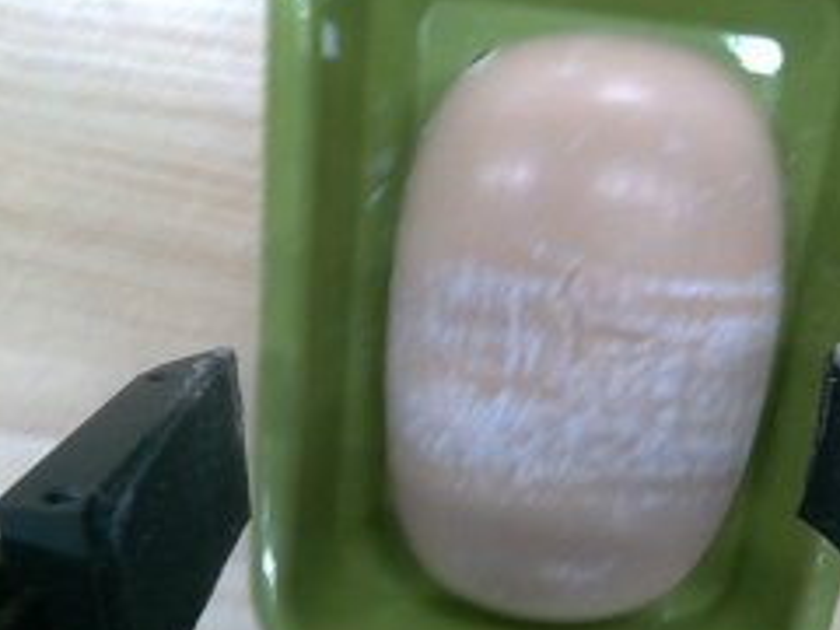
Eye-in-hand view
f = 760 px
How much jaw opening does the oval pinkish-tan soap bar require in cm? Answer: 5.4 cm
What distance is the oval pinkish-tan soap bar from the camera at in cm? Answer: 10.3 cm
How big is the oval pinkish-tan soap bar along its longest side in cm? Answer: 8.6 cm
